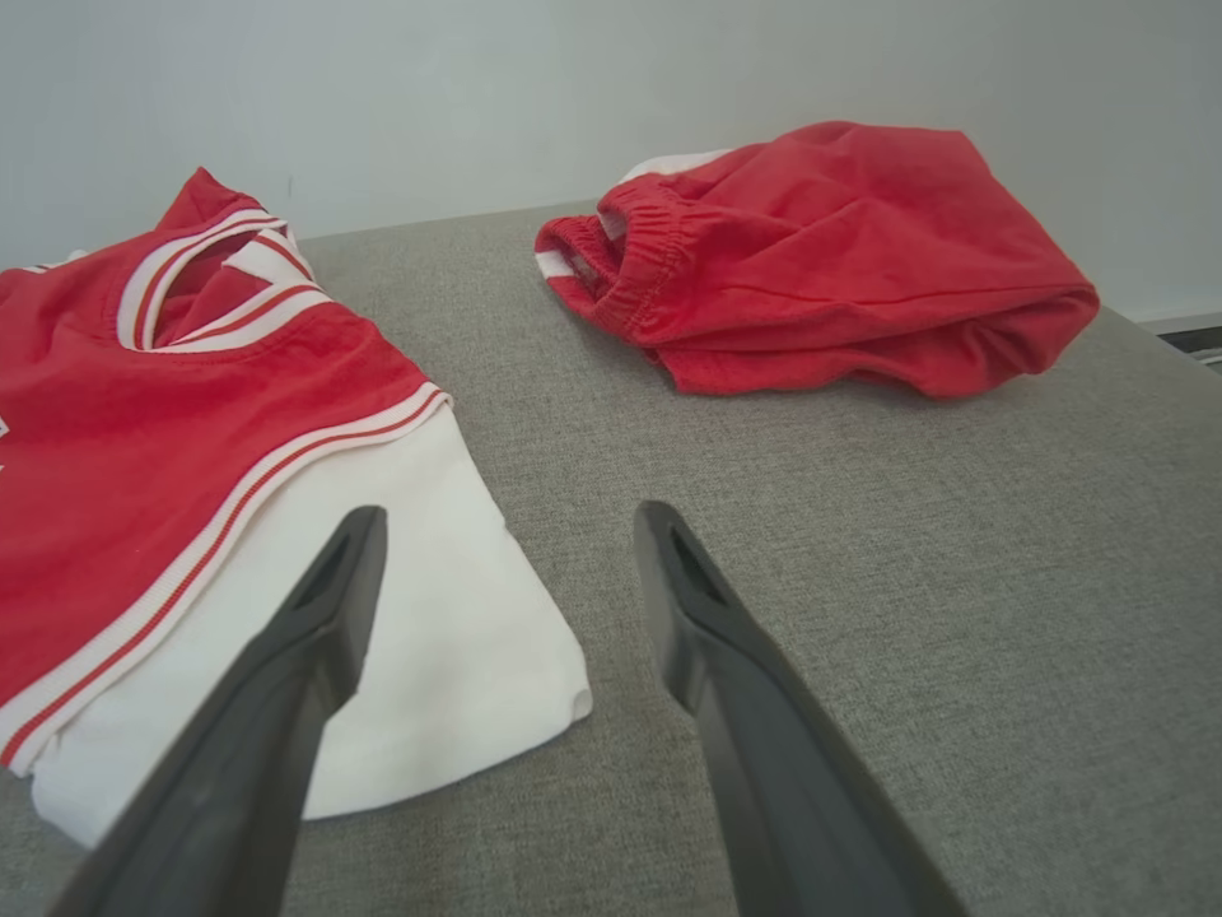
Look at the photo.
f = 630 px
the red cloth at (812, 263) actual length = 7.6 inches.
